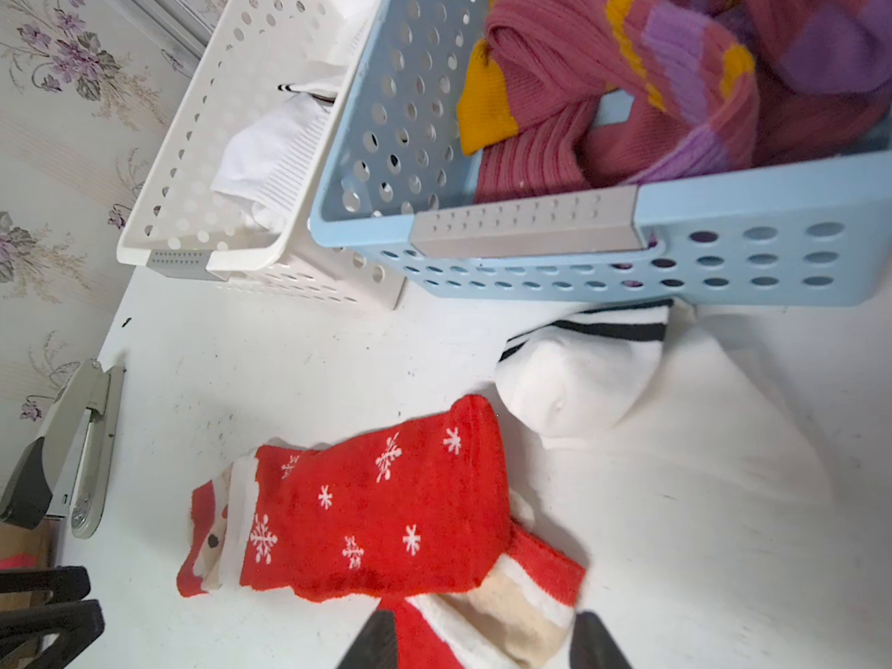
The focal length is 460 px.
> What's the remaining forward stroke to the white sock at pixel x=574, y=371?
9.2 cm
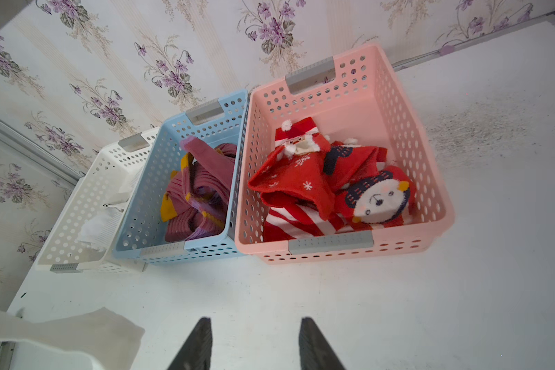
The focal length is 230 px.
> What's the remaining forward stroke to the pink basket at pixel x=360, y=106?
36.7 cm
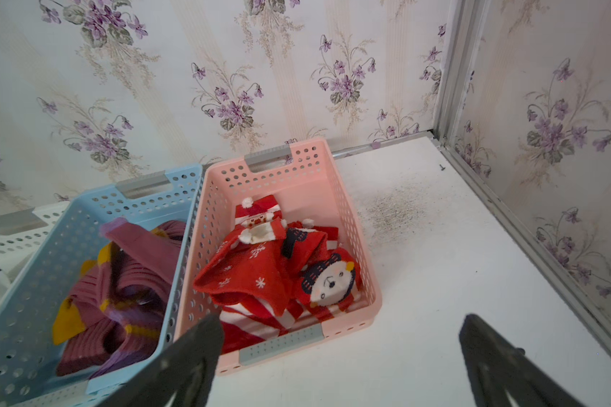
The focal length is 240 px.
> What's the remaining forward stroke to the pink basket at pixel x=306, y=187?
35.9 cm
